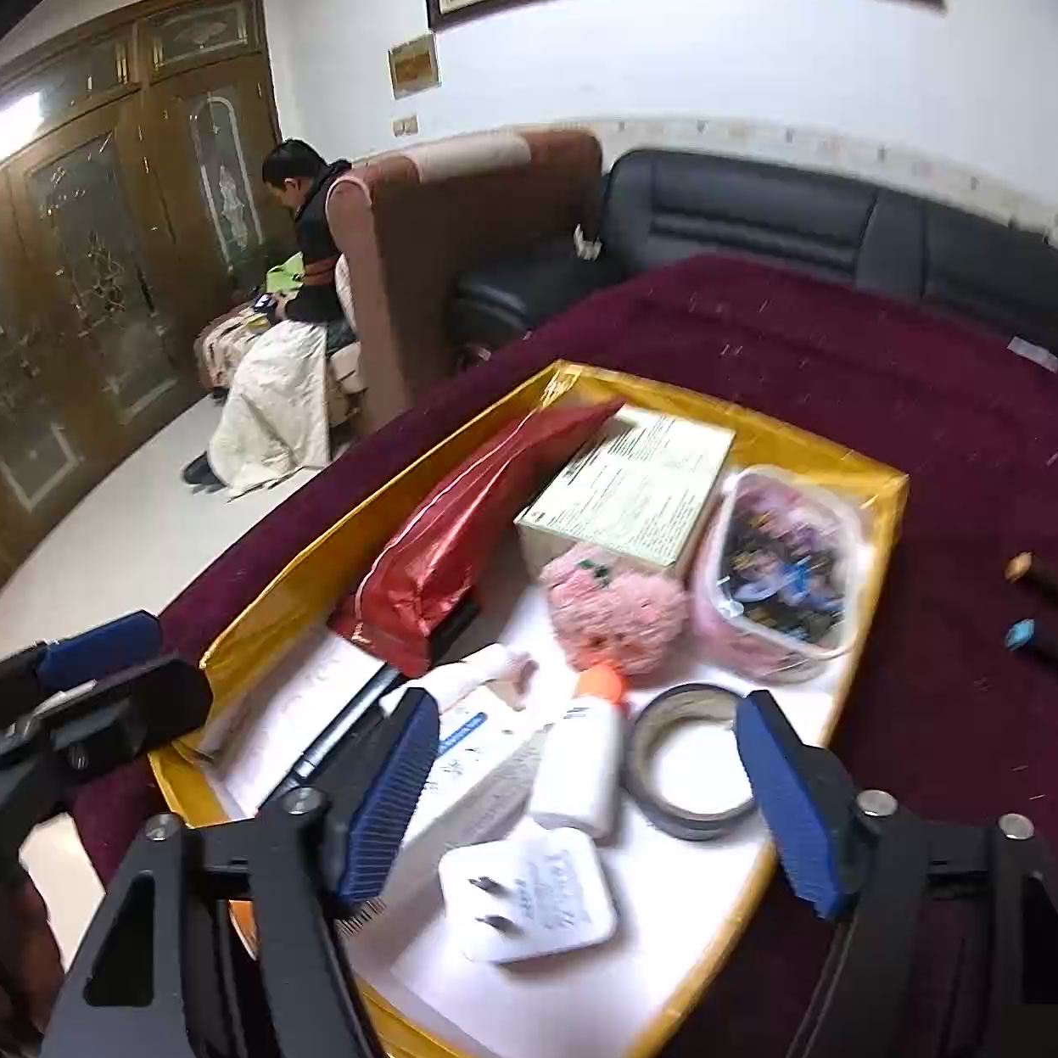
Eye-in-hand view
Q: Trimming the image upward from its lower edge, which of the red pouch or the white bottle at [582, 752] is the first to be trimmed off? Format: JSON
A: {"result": "the white bottle"}
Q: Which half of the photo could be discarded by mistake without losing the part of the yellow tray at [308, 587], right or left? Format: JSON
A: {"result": "right"}
